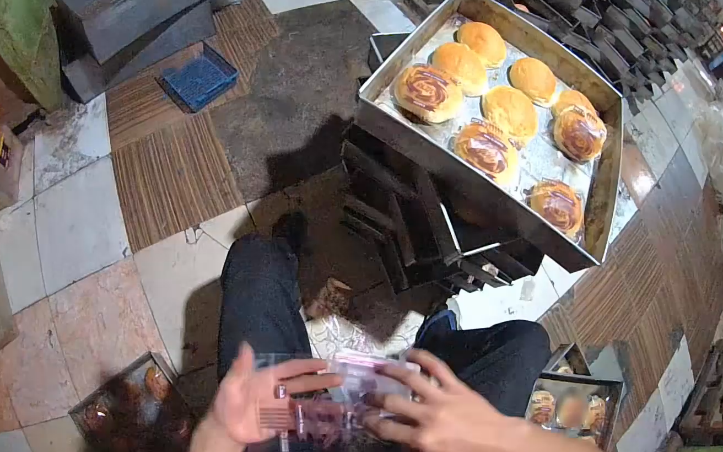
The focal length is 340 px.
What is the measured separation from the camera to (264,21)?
120.2cm

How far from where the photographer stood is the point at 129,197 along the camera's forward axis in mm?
894

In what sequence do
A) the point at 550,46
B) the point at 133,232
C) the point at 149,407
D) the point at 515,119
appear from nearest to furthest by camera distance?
1. the point at 515,119
2. the point at 550,46
3. the point at 149,407
4. the point at 133,232

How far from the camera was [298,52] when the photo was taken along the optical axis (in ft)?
3.828

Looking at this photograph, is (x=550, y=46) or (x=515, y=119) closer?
(x=515, y=119)

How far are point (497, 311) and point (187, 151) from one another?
3.689ft

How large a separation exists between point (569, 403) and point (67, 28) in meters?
1.874

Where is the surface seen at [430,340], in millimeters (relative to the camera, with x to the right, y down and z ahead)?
(177, 292, 820)

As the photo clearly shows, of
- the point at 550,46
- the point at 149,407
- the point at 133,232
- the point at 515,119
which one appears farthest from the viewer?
the point at 133,232

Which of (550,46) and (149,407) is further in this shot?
(149,407)

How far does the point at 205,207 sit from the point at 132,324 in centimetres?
42.6

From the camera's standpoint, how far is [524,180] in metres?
0.472

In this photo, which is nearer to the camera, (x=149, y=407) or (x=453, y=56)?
(x=453, y=56)

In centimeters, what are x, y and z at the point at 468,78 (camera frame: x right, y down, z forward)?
(17.7, -23.5, 49.0)

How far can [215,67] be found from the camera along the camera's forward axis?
1.080 m

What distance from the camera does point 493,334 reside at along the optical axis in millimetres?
536

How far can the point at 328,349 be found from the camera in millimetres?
859

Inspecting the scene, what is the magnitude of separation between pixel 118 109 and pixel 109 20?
0.376m

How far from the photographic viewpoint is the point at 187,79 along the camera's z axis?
3.404 ft

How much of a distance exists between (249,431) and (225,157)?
88.0cm

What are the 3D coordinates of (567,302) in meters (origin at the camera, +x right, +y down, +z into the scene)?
(0.730, 0.277, 1.013)

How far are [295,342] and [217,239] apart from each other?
1.821 ft

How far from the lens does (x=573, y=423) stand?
26.12 inches
